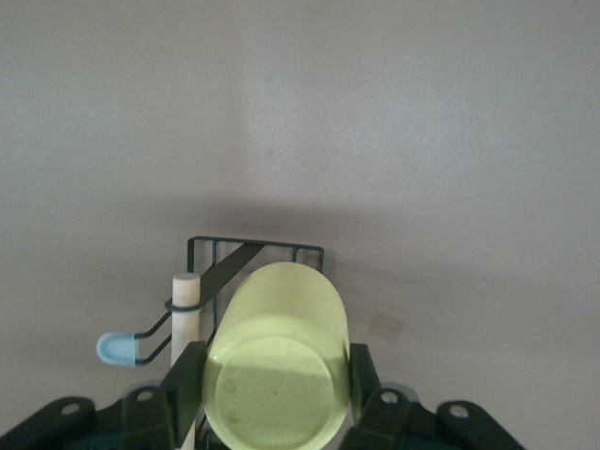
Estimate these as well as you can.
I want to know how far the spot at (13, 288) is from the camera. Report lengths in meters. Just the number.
0.395

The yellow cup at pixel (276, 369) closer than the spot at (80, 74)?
yes

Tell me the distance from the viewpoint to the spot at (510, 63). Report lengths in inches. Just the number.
12.4

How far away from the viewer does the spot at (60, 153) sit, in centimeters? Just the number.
36.9

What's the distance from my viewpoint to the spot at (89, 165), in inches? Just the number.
14.5

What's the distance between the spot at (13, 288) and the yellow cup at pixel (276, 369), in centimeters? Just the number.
39.3

